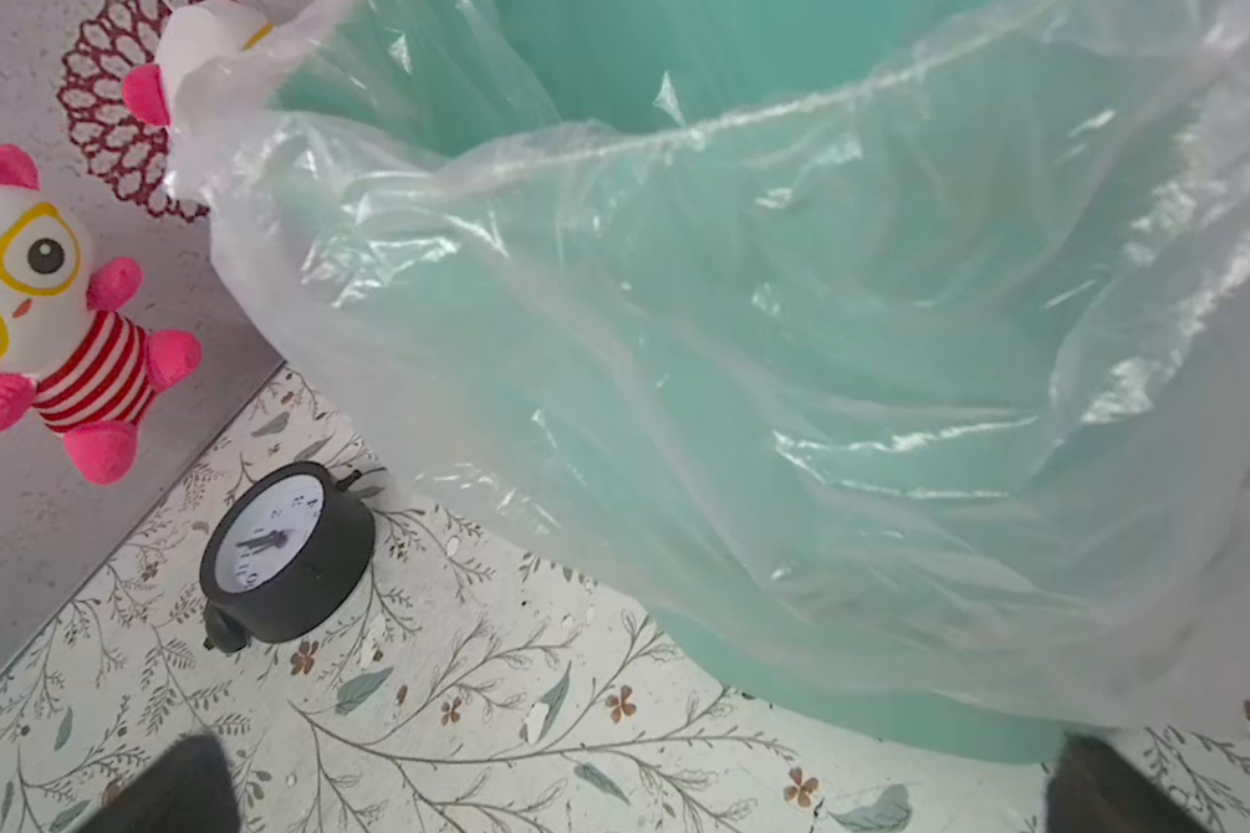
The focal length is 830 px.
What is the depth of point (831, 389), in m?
0.136
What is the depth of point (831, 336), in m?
0.129
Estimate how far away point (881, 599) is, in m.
0.165
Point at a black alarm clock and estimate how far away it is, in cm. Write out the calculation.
Location: (284, 566)
Opposite edges: (200, 570), (374, 535)
Size in pixels = √((374 − 200)² + (570 − 535)²) = 177 px
True size ≈ 9.7 cm
Distance from the camera = focal length × true size / size in pixels = 830 × 9.7 / 177 = 45.5 cm
